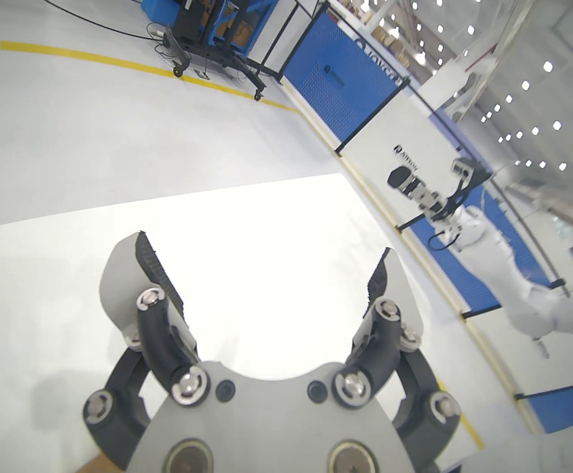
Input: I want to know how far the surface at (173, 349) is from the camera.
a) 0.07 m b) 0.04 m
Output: a)
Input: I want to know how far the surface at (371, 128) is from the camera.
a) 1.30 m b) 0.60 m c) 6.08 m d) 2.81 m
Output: d)
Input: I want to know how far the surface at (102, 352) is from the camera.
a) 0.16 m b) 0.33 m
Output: a)
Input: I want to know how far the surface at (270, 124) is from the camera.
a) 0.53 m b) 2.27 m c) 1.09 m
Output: b)
